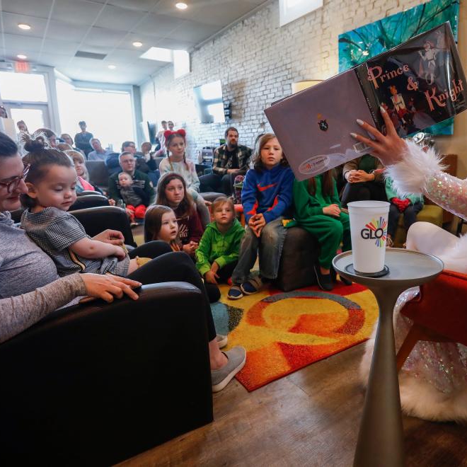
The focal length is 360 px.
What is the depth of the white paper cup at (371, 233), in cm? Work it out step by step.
Edge pixels: (368, 200), (368, 274)
Physical size ≈ 16.7 cm
Apparent size = 274 - 200 = 74 px
Distance = focal length × physical size / apparent size = 360 × 16.7 / 74 = 81.2 cm
